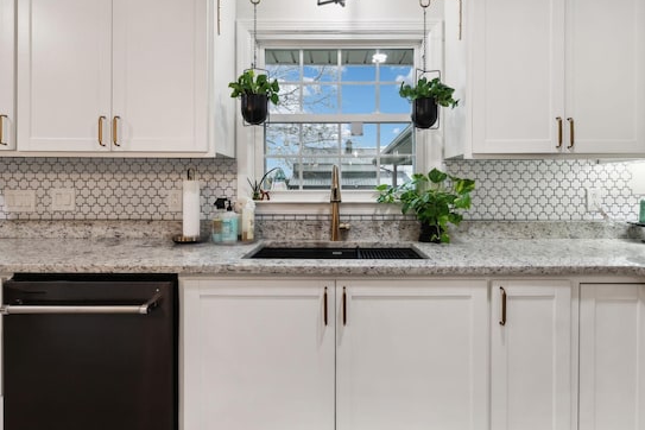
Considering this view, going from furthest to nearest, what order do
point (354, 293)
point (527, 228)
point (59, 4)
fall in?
point (527, 228), point (59, 4), point (354, 293)

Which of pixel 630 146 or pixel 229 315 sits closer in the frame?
pixel 229 315

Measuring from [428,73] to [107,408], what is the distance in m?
2.16

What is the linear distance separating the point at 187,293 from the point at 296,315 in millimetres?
417

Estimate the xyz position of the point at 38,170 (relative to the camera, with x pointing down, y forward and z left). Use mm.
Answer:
(-250, 2076, 1585)

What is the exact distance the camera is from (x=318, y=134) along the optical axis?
7.34 ft

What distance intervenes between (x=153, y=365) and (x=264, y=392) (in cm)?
42

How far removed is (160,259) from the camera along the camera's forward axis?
1463 mm

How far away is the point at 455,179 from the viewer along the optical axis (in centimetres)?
192

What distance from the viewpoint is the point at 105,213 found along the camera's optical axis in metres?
2.08

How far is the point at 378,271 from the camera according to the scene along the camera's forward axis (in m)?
1.36

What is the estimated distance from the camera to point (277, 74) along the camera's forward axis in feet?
7.36

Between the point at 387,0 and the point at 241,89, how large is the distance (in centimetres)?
101

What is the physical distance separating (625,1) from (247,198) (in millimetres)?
2051

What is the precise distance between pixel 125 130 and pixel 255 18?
962 mm

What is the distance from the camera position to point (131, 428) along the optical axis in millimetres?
1363

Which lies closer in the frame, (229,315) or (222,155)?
(229,315)

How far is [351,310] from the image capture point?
1.40m

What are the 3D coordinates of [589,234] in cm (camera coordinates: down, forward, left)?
(11, 204, -147)

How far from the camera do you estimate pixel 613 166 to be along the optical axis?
2.07 metres

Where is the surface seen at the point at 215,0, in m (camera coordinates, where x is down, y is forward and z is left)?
(-1.03, 1.77, 0.51)

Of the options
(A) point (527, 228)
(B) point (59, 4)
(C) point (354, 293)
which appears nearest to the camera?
(C) point (354, 293)
